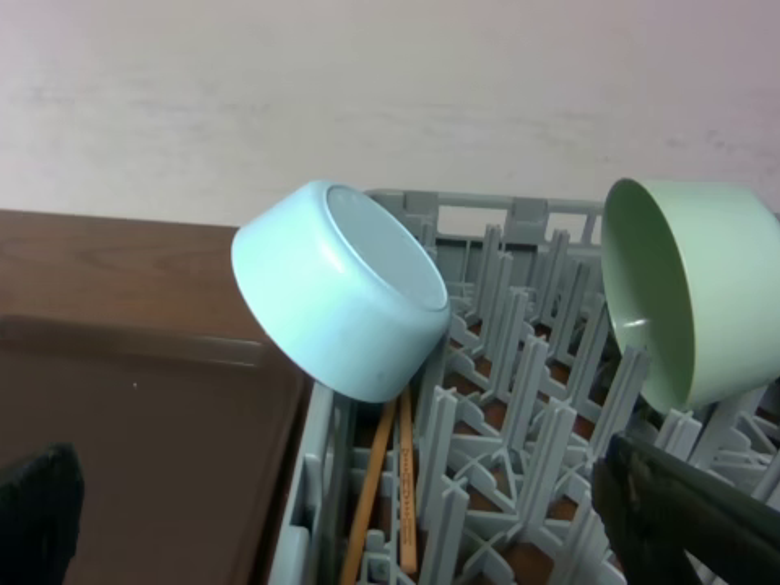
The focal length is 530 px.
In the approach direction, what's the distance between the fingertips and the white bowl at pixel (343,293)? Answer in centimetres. Approx. 12.4 centimetres
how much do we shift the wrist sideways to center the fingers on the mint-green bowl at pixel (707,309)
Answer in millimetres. Right 147 millimetres
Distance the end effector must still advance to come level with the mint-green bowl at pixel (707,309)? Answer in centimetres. Approx. 11.2 centimetres
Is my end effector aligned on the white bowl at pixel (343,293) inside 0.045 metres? Yes
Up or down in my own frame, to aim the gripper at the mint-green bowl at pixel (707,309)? Down
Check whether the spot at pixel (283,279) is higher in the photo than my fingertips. Yes
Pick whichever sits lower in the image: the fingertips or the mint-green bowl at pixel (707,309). The fingertips
